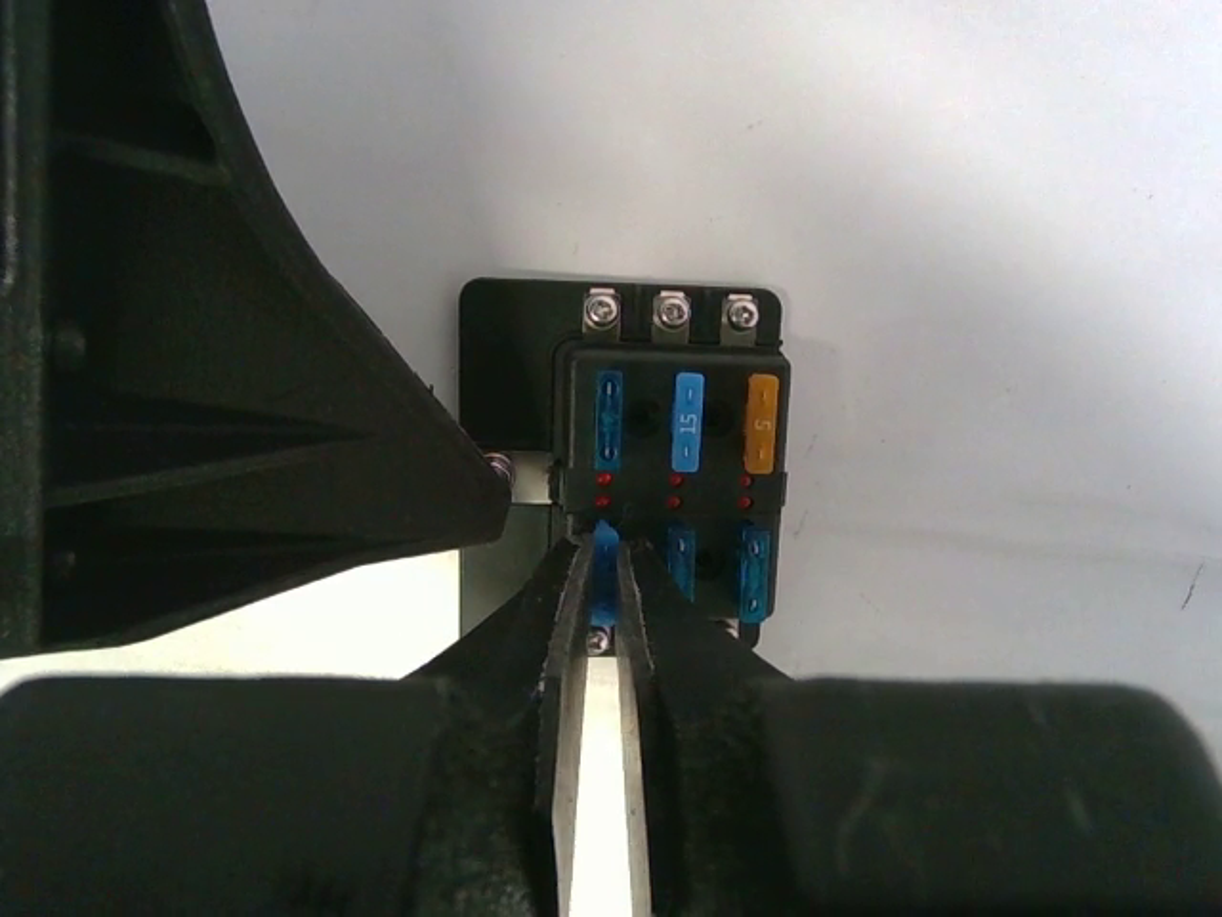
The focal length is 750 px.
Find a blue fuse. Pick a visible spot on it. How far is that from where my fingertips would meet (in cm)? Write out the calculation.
Where the fingertips would meet: at (587, 554), depth ~ 14.9 cm
Blue fuse: at (690, 383), depth ~ 15.3 cm
Forward = object depth - fingertip depth = 15.3 - 14.9 = 0.4 cm
Right of the fingertips ~ 2.1 cm
Down from the fingertips ~ -3.4 cm
Straight-line distance = sqrt(forward**2 + right**2 + down**2) = sqrt(0.4**2 + 2.1**2 + (-3.4)**2) = 4.0 cm
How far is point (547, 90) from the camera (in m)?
0.158
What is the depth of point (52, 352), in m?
0.081
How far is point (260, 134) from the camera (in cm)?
15.5
